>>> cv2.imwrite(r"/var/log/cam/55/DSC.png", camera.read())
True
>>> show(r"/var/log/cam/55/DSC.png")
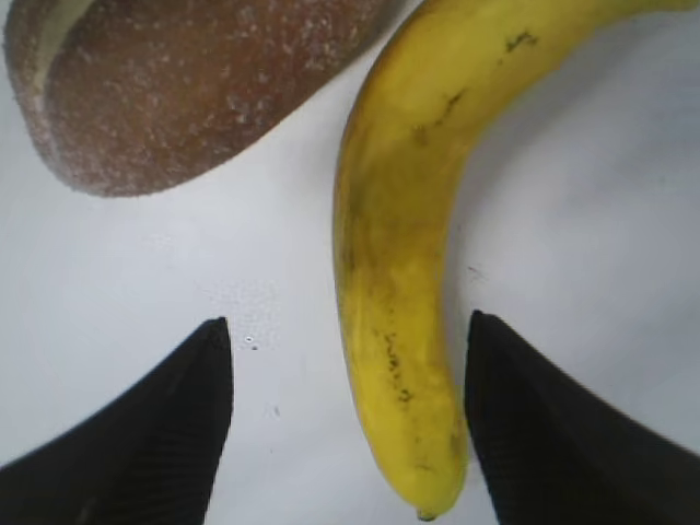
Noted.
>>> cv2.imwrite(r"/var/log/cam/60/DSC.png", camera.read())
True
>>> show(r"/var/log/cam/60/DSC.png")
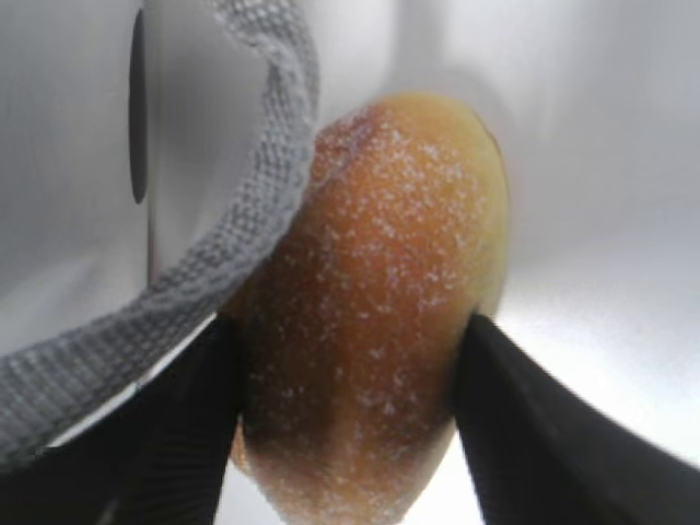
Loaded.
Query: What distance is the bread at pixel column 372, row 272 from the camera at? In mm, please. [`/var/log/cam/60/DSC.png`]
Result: 100 mm
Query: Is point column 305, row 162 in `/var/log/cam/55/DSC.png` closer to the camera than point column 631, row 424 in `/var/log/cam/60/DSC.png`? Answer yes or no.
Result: no
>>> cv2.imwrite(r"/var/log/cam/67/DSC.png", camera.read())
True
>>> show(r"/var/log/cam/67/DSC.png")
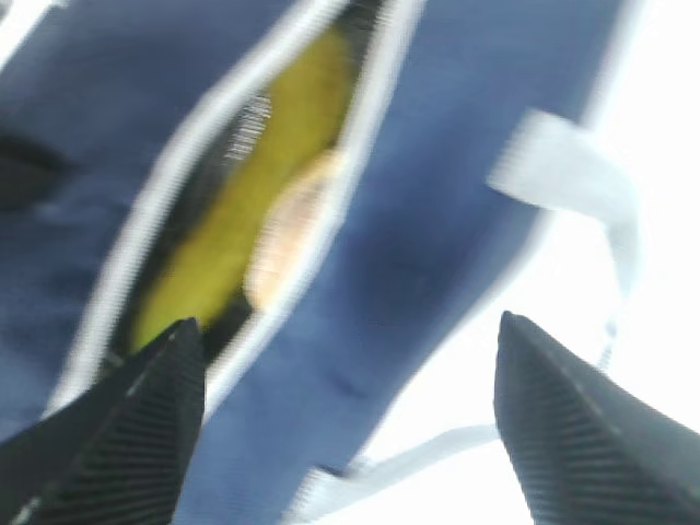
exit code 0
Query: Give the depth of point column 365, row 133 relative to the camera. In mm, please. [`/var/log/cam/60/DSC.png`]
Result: 111 mm
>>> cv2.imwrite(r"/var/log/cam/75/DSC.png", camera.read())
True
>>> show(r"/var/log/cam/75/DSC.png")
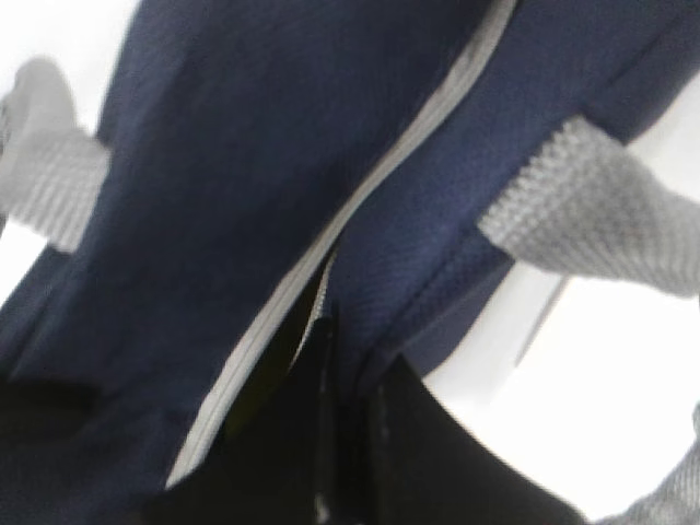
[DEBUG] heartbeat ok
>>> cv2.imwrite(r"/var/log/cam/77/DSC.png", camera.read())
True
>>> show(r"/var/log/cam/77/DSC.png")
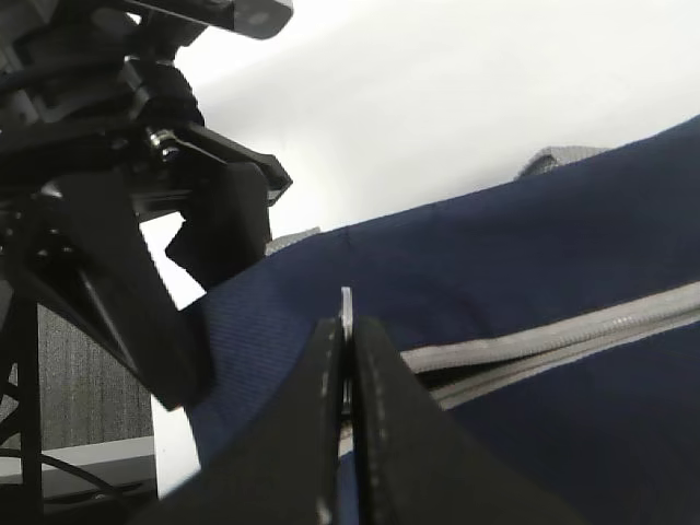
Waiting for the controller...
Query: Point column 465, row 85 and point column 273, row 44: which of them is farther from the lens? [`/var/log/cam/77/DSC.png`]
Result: point column 273, row 44
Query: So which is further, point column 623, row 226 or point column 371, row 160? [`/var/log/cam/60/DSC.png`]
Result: point column 623, row 226
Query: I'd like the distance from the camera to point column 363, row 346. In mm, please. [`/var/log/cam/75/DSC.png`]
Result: 102 mm
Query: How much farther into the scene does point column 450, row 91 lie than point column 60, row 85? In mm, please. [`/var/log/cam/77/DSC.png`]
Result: 278 mm
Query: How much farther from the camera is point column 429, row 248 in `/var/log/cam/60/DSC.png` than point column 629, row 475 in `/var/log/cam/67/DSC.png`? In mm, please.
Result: 35 mm
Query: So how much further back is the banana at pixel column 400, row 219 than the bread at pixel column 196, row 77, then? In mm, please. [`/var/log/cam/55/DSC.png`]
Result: 35 mm
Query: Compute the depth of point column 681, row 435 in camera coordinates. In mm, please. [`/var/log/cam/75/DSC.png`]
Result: 292 mm
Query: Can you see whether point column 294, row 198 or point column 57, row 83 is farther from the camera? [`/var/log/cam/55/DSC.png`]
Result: point column 294, row 198
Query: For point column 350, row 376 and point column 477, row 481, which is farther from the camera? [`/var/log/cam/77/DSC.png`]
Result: point column 350, row 376
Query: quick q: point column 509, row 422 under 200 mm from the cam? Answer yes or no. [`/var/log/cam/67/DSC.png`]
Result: yes
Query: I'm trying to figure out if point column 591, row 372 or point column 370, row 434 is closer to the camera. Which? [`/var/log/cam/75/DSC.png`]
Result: point column 370, row 434
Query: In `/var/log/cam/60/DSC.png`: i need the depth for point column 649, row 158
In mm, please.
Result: 126 mm
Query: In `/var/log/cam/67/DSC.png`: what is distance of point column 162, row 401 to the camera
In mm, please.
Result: 96 mm
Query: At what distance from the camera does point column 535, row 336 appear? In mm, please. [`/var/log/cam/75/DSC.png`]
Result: 317 mm
